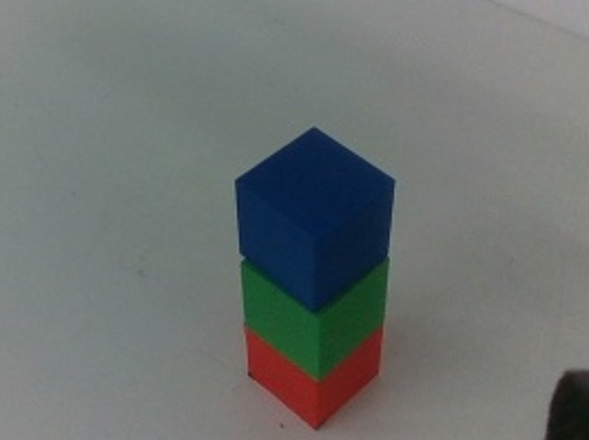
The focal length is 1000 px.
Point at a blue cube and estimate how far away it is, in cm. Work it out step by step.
Pixel: (311, 195)
Edge pixels: (262, 161), (370, 269)
Size in the image = √((370 − 262)² + (269 − 161)²) = 153 px
True size ≈ 6.8 cm
Distance = focal length × true size ÷ size in the image = 1000 × 6.8 ÷ 153 = 44.4 cm
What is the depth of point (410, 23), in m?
0.75
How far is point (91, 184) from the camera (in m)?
0.65
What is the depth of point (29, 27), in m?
0.78
